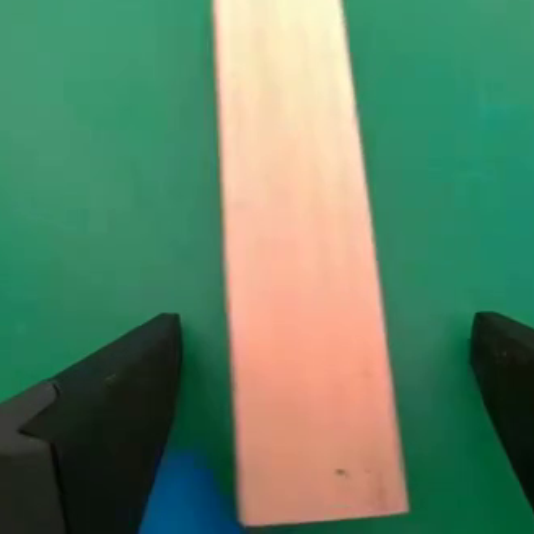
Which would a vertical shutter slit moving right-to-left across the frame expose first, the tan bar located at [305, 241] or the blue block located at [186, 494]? the tan bar
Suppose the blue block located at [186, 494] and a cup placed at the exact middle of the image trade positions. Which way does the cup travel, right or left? left
